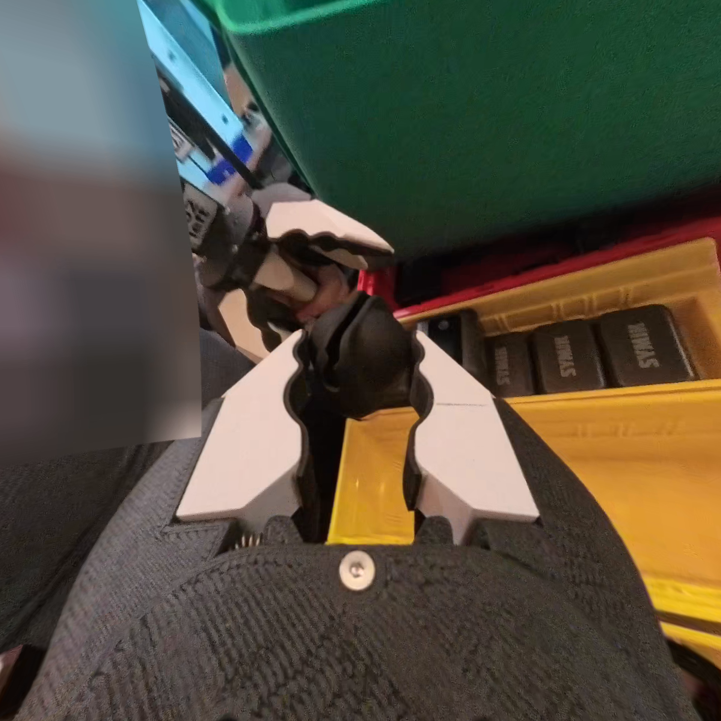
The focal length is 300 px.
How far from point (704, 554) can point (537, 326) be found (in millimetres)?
193

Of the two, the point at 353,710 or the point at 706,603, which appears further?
the point at 706,603

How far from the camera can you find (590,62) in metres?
0.16

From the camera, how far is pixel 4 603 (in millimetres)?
198

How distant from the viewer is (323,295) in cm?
24.9

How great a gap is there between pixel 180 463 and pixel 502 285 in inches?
10.91

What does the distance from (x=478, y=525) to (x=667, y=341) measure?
255mm

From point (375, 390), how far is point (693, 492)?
261mm

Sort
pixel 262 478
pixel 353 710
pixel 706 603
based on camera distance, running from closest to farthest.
pixel 353 710, pixel 262 478, pixel 706 603

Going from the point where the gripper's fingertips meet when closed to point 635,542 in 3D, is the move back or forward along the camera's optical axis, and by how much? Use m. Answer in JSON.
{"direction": "forward", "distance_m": 0.067}

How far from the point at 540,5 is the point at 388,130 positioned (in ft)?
0.30

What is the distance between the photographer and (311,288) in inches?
9.68

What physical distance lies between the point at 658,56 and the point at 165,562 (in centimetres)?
28.5

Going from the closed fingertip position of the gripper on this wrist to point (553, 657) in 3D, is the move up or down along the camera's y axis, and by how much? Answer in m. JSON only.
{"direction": "down", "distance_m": 0.054}

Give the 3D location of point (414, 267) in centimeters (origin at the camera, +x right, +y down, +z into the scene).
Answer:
(7.7, -13.3, 43.4)

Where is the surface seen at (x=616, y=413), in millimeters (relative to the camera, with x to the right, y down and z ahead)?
(166, 34, 196)

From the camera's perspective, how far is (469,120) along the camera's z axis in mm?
193

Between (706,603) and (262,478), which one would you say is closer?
(262,478)

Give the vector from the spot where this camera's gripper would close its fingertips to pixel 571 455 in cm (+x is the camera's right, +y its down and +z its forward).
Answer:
(17.9, 9.4, 10.2)

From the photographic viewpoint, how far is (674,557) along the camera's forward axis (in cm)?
20.8

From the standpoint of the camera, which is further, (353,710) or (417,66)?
(417,66)

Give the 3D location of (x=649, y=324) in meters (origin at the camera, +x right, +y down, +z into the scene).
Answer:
(0.218, -0.027, 0.228)

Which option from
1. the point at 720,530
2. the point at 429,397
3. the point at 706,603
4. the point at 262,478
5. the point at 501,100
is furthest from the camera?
the point at 720,530

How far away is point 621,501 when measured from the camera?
0.766 feet

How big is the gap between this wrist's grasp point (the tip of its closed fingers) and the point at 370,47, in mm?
155

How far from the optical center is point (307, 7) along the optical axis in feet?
0.99

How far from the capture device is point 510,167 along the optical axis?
222 millimetres
